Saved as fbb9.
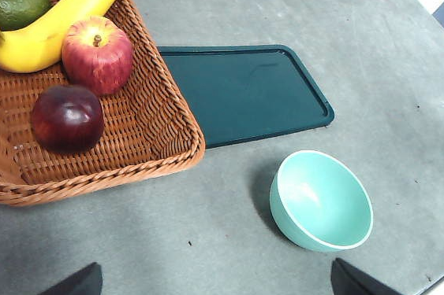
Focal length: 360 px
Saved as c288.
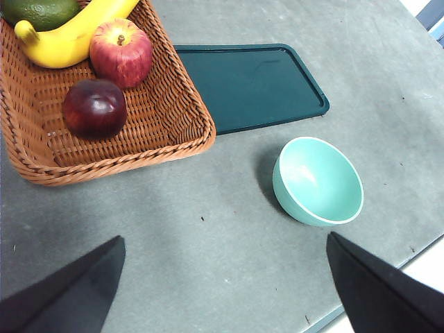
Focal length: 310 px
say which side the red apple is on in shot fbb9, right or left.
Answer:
left
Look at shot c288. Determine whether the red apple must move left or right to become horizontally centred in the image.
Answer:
right
